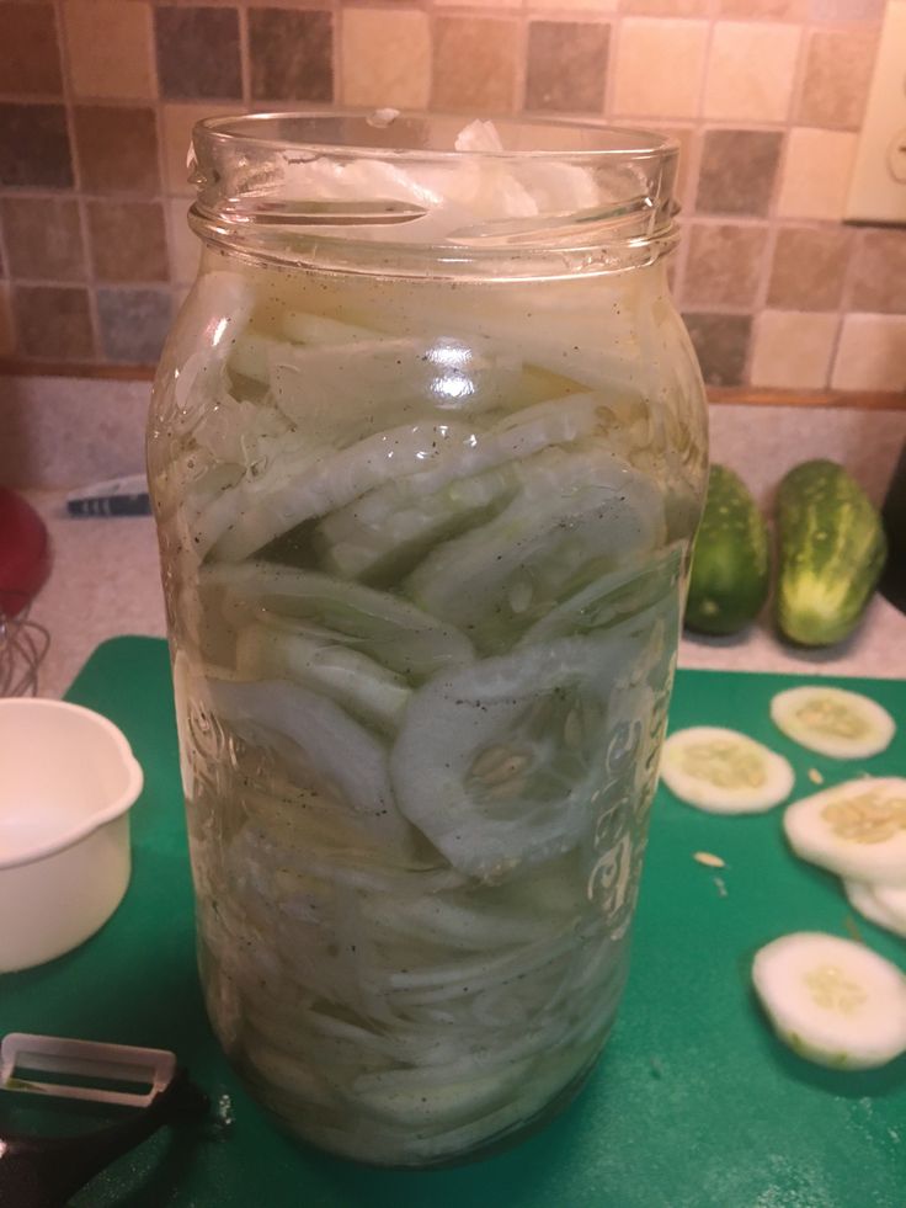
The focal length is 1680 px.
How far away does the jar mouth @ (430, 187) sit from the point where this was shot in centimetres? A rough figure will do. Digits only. 35
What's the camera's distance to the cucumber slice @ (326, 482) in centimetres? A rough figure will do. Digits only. 33
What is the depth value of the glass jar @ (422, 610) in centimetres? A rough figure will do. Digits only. 34
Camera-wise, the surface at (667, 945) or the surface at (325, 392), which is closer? surface at (325, 392)
